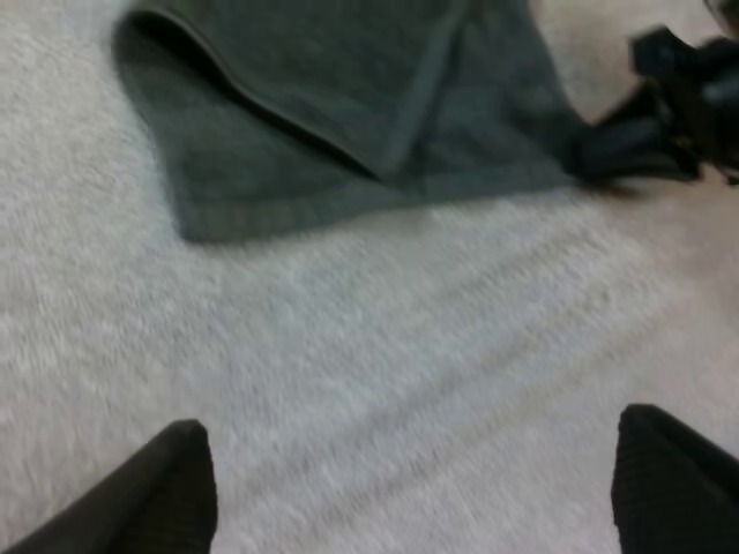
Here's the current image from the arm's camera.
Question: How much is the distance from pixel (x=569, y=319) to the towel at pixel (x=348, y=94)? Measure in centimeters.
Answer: 17.8cm

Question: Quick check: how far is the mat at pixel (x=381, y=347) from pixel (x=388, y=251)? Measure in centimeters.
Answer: 5.3cm

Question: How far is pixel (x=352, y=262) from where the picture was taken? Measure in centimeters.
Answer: 35.5cm

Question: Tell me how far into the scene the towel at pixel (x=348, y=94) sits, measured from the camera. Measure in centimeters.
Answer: 38.6cm

